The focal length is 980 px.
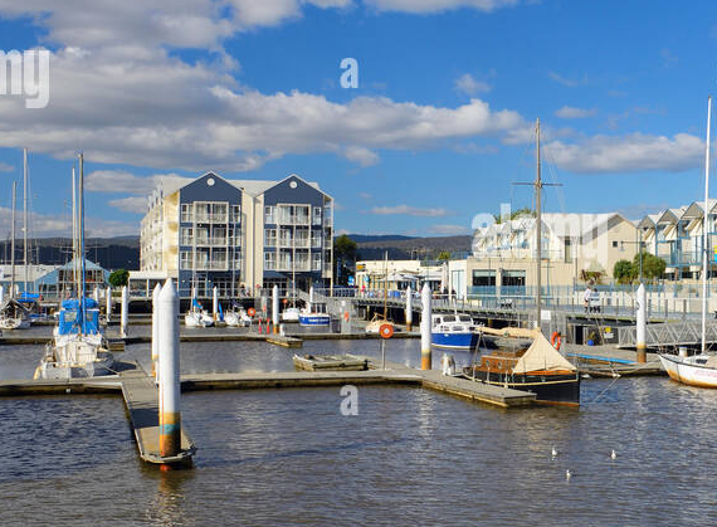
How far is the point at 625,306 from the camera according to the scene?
56.8 m

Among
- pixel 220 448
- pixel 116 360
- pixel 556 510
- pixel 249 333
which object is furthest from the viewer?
pixel 249 333

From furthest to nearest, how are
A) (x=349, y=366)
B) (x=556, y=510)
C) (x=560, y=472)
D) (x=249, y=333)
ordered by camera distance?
(x=249, y=333) → (x=349, y=366) → (x=560, y=472) → (x=556, y=510)

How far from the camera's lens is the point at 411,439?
2616 centimetres

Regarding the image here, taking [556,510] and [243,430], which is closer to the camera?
[556,510]

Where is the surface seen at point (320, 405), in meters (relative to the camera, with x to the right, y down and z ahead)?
(-1.23, 4.91, 34.26)

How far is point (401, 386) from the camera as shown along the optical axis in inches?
1541

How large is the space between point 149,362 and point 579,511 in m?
36.5

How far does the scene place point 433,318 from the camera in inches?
2846

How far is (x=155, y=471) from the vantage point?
22.7 metres

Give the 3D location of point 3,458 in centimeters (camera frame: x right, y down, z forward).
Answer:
(-818, 462, 2479)

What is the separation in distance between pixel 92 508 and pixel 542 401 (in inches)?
661

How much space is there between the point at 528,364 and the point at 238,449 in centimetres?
1189

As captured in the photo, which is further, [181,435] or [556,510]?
[181,435]

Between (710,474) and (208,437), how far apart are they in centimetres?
1383

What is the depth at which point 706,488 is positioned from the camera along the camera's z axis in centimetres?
1850

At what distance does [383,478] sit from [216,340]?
52080 millimetres

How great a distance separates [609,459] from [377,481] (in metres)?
5.60

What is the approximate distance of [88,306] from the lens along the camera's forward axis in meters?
64.7

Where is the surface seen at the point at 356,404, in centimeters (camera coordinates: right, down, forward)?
(0, 487, 3409)

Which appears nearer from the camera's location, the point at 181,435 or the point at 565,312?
the point at 181,435

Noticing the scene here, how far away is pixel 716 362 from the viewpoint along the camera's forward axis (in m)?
35.6

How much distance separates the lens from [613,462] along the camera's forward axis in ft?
71.6
